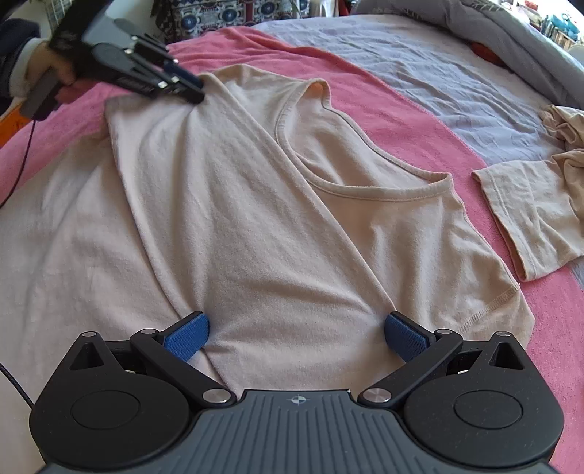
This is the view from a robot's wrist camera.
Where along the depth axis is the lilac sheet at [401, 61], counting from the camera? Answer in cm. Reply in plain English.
The lilac sheet at [401, 61] appears at a camera distance of 30.1 cm.

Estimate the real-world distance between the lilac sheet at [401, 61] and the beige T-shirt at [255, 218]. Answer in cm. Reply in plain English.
Measured point to point, the lilac sheet at [401, 61] and the beige T-shirt at [255, 218] are 34.1 cm apart.

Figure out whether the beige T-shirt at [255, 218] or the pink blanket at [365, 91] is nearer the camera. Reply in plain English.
Comparing the pink blanket at [365, 91] with the beige T-shirt at [255, 218], the nearer to the camera is the beige T-shirt.

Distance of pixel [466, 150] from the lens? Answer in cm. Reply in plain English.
Looking through the camera, pixel [466, 150] is about 21.5 cm away.

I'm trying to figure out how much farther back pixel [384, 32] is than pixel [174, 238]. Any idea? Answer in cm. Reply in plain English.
The depth of pixel [384, 32] exceeds that of pixel [174, 238] by 23.4 cm.

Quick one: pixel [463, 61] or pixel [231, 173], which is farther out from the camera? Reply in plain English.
Looking at pixel [231, 173] and pixel [463, 61], the one further back is pixel [463, 61].

